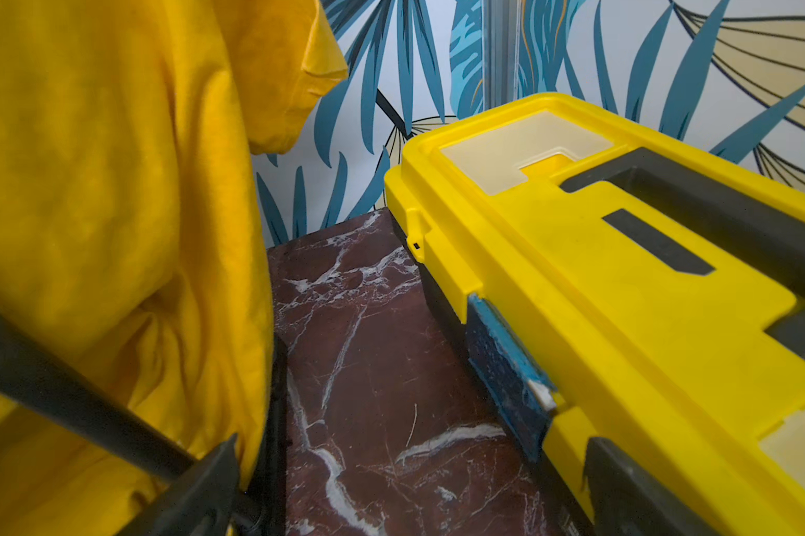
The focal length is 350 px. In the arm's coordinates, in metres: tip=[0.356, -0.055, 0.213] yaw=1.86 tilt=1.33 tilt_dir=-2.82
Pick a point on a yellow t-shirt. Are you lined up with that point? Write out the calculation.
Yellow t-shirt: at (112, 70)
Where the gripper would land if it went straight down: (422, 483)
Error right in the picture ≈ -0.124 m
Error up in the picture ≈ 0.130 m
Picture right, in the arm's axes = (cos(yaw), sin(yaw)) = (cos(1.86), sin(1.86)) = (-0.285, 0.958)
Picture up, in the arm's axes = (-sin(yaw), cos(yaw)) = (-0.958, -0.285)
Move = error right * picture right + error up * picture up = -0.124 * (-0.285, 0.958) + 0.130 * (-0.958, -0.285) = (-0.089, -0.156) m
Goal = tip + move = (0.356, -0.055) + (-0.089, -0.156) = (0.267, -0.211) m
Distance to move = sqrt((-0.089)^2 + (-0.156)^2) = 0.180 m
Lined up (within 0.02 m)? 0.180 >= 0.02, so no
